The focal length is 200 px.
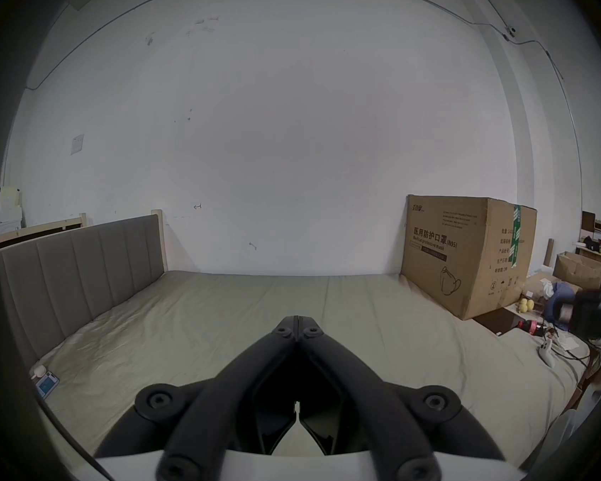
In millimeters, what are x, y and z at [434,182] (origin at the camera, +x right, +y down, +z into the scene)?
(887, -371, 1106)

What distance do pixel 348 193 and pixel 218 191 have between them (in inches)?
29.22

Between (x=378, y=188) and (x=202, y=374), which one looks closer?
(x=202, y=374)

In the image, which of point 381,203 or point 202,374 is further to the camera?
point 381,203

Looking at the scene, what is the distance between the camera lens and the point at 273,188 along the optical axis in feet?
3.533

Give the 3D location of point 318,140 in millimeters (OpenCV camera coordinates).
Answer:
(102, -559, 1029)

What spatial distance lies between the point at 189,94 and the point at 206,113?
0.218m

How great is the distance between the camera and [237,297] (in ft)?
2.833

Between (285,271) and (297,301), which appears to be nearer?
(297,301)

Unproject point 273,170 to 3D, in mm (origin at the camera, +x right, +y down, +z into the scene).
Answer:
(-147, -385, 1055)

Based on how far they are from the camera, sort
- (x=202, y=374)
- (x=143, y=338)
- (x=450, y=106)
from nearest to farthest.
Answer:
(x=202, y=374), (x=143, y=338), (x=450, y=106)

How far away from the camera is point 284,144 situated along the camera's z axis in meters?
1.027

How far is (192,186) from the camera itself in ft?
3.432

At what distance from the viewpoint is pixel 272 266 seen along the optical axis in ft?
3.825

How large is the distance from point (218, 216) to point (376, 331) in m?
0.982

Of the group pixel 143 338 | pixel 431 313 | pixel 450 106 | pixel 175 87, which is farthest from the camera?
pixel 450 106

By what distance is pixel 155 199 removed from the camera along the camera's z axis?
1042mm

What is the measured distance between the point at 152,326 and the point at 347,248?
1.049 meters

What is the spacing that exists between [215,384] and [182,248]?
1.278m

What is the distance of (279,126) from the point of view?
100.3 cm

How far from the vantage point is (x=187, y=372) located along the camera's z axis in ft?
1.324

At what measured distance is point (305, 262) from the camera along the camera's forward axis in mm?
1170

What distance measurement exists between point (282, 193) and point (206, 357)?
0.869 meters
